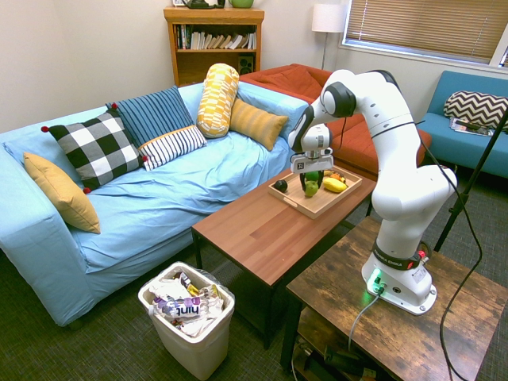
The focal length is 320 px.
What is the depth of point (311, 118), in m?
1.13
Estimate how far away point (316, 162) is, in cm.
143.8
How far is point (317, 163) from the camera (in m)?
1.44
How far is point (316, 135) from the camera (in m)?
1.26
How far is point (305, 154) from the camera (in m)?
1.41
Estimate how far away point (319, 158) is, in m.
1.43
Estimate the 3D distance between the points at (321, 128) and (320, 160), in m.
0.20
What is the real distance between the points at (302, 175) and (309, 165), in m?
0.06
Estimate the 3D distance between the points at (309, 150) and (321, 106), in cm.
23.3
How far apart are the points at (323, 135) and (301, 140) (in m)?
0.10
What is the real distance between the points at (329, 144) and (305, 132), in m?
0.15
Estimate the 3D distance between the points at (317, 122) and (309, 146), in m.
0.15
